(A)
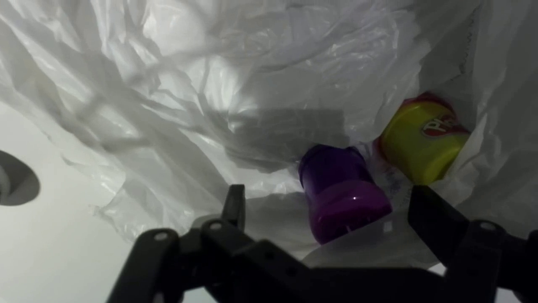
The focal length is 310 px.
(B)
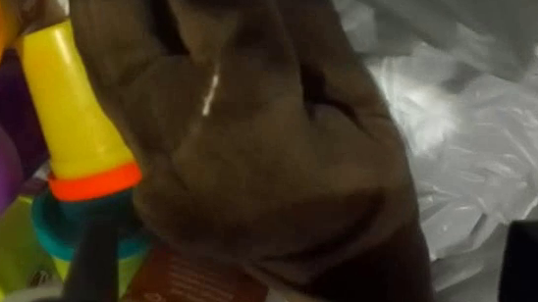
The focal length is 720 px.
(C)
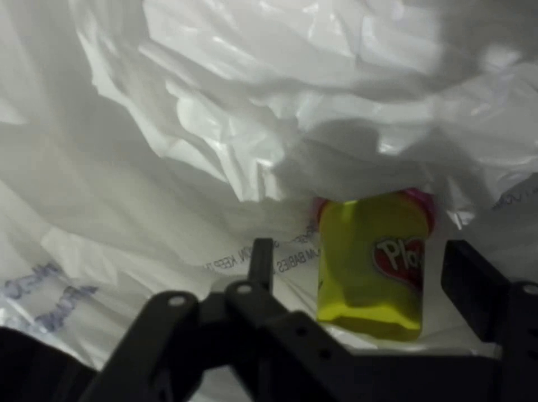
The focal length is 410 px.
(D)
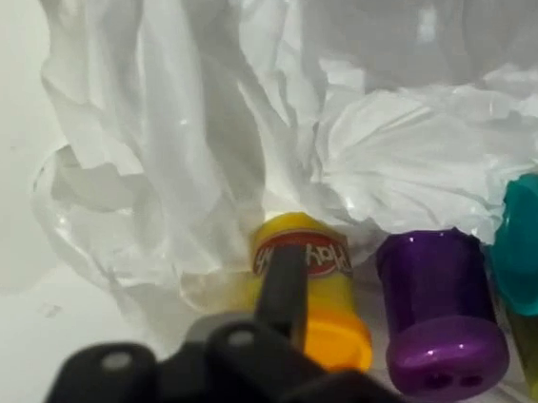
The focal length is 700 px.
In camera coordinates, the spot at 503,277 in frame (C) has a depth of 126 mm.
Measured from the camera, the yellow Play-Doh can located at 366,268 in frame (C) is 155 mm away.
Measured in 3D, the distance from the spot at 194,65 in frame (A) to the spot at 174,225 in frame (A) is 116 mm.
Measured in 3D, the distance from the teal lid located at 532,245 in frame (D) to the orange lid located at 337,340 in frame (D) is 76 mm.
